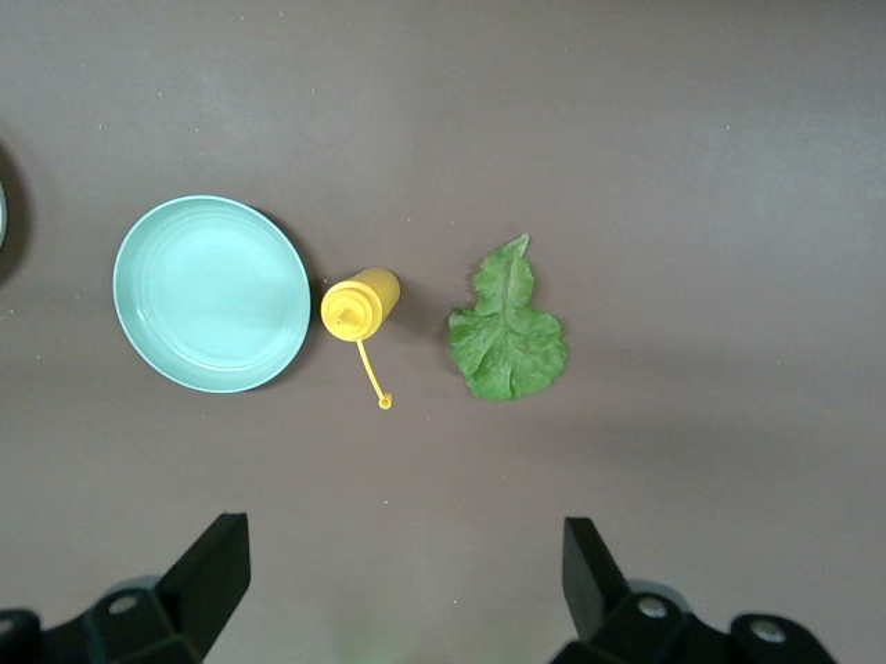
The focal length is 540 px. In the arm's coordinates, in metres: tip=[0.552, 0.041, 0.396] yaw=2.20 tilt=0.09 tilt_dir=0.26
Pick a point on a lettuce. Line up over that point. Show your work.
Lettuce: pixel (508, 328)
Spot straight below the gripper: (443, 316)
Error right in the image ~ 0.066 m
Error up in the image ~ -0.011 m
Image right, in the arm's axes = (cos(yaw), sin(yaw)) = (cos(2.20), sin(2.20)) = (-0.589, 0.808)
Image up, in the arm's axes = (-sin(yaw), cos(yaw)) = (-0.808, -0.589)
Move = error right * image right + error up * image up = 0.066 * (-0.589, 0.808) + (-0.011) * (-0.808, -0.589) = (-0.030, 0.060) m
Goal = tip + move = (0.552, 0.041) + (-0.030, 0.060) = (0.522, 0.101) m
Length of the move = sqrt((-0.030)**2 + 0.060**2) = 0.067 m
Lined up already (within 0.02 m)? 0.067 >= 0.02, so no
